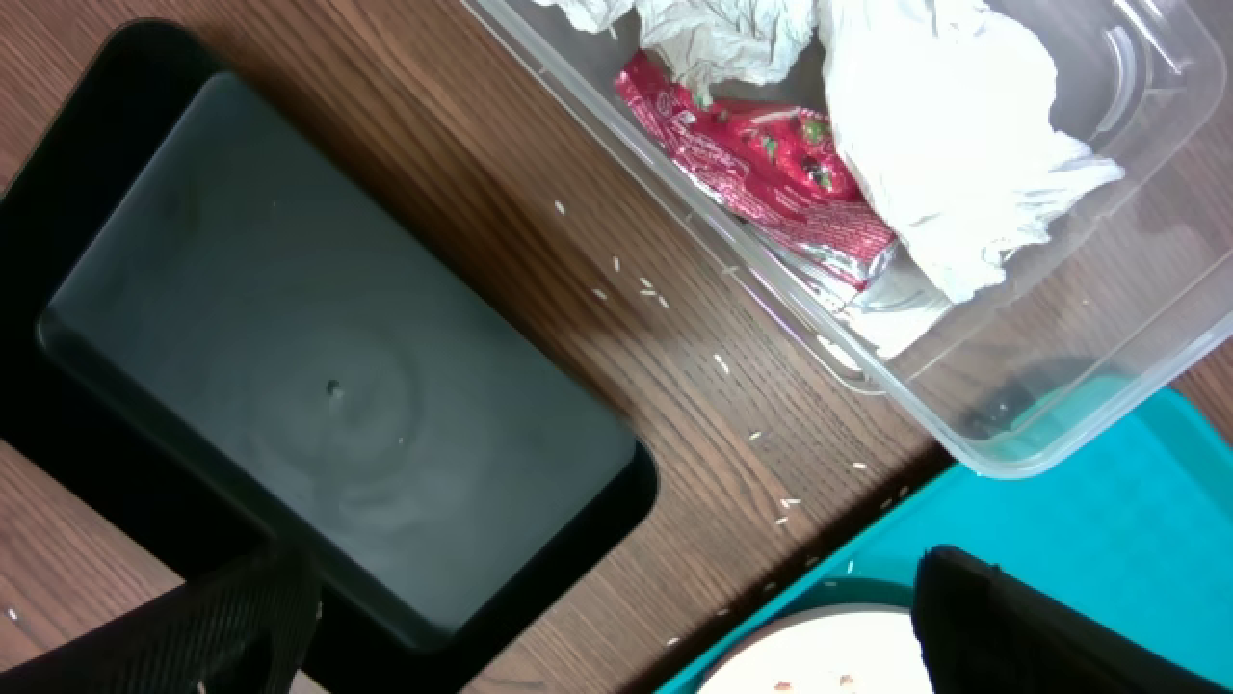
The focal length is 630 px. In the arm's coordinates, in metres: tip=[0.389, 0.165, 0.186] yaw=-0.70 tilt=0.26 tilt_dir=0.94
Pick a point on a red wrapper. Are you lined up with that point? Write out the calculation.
Red wrapper: at (752, 147)
Going straight down, the gripper lands at: (624, 341)
Gap right in the picture ≈ 0.047 m
Gap up in the picture ≈ 0.080 m
Picture right, in the arm's axes = (cos(yaw), sin(yaw)) = (cos(-0.70), sin(-0.70)) = (0.765, -0.644)
Picture up, in the arm's axes = (-sin(yaw), cos(yaw)) = (0.644, 0.765)
Move = gap right * picture right + gap up * picture up = 0.047 * (0.765, -0.644) + 0.080 * (0.644, 0.765) = (0.087, 0.031) m
Goal = tip + move = (0.389, 0.165) + (0.087, 0.031) = (0.476, 0.196) m
Length of the move = sqrt(0.087^2 + 0.031^2) = 0.092 m
Lined up (within 0.02 m)? 0.092 >= 0.02, so no
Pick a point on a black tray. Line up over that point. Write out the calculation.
Black tray: at (122, 440)
Going straight down, the gripper lands at: (624, 341)
Gap right in the picture ≈ -0.241 m
Gap up in the picture ≈ -0.050 m
Picture right, in the arm's axes = (cos(yaw), sin(yaw)) = (cos(-0.70), sin(-0.70)) = (0.765, -0.644)
Picture up, in the arm's axes = (-sin(yaw), cos(yaw)) = (0.644, 0.765)
Move = gap right * picture right + gap up * picture up = -0.241 * (0.765, -0.644) + (-0.050) * (0.644, 0.765) = (-0.217, 0.117) m
Goal = tip + move = (0.389, 0.165) + (-0.217, 0.117) = (0.172, 0.282) m
Length of the move = sqrt((-0.217)^2 + 0.117^2) = 0.247 m
Lined up before moving (within 0.02 m)? 0.247 >= 0.02, so no
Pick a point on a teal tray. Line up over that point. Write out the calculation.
Teal tray: at (1106, 531)
Going straight down, the gripper lands at: (624, 341)
Gap right in the picture ≈ 0.227 m
Gap up in the picture ≈ -0.088 m
Picture right, in the arm's axes = (cos(yaw), sin(yaw)) = (cos(-0.70), sin(-0.70)) = (0.765, -0.644)
Picture up, in the arm's axes = (-sin(yaw), cos(yaw)) = (0.644, 0.765)
Move = gap right * picture right + gap up * picture up = 0.227 * (0.765, -0.644) + (-0.088) * (0.644, 0.765) = (0.117, -0.214) m
Goal = tip + move = (0.389, 0.165) + (0.117, -0.214) = (0.506, -0.049) m
Length of the move = sqrt(0.117^2 + (-0.214)^2) = 0.244 m
Lined up before moving (within 0.02 m)? 0.244 >= 0.02, so no
